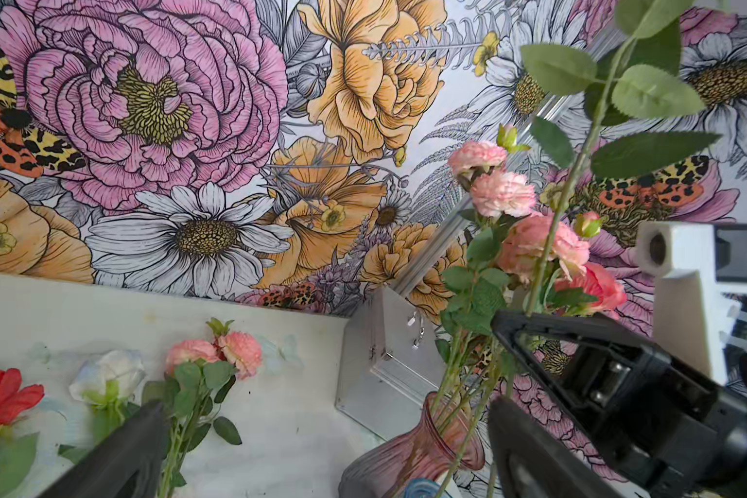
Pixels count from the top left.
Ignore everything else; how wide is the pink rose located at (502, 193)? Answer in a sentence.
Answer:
My estimate is 4.8 centimeters.
